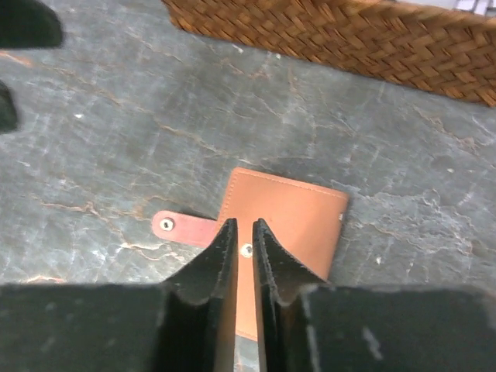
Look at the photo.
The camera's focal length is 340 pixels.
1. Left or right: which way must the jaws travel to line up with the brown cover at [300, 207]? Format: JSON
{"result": "right"}
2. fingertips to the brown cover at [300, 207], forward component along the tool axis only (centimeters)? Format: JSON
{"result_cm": 4.5}
